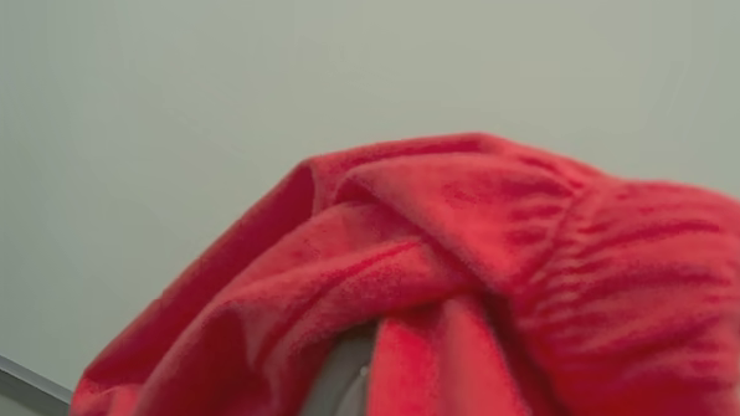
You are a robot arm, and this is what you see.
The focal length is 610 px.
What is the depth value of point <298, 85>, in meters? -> 0.629 meters
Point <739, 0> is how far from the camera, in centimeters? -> 50.5 centimeters
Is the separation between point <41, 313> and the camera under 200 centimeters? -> Yes
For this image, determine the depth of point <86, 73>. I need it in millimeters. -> 693 millimeters
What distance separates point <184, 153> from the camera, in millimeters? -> 683 millimeters
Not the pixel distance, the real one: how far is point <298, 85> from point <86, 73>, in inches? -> 10.0 inches
